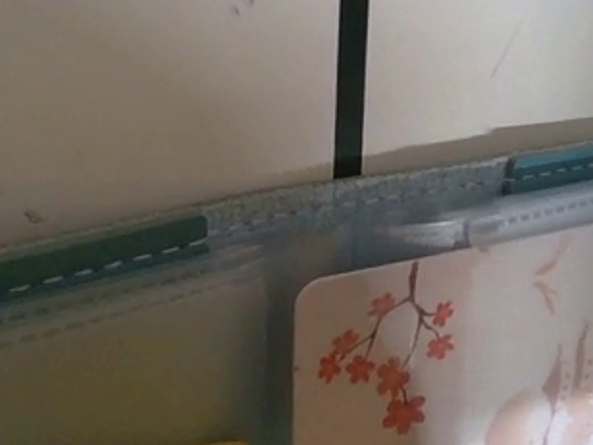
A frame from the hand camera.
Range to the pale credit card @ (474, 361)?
10.9 centimetres
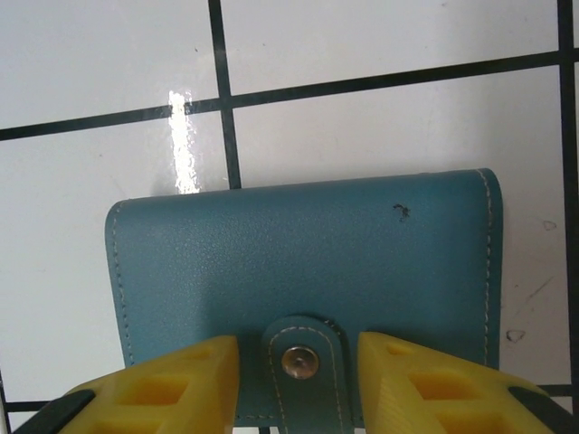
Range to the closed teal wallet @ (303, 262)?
9.1 centimetres
